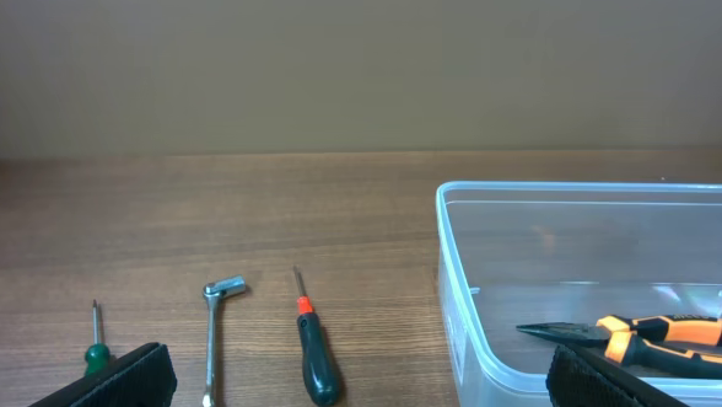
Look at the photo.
**Question:** How far is the green-handled screwdriver at (97, 354) from where the fingertips are (m)?
**Answer:** Approximately 0.275 m

**Question:** How far is the orange pliers from where the fingertips are (m)?
**Answer:** Approximately 0.274 m

**Question:** How far is the wrench from where the fingertips are (m)?
**Answer:** Approximately 0.283 m

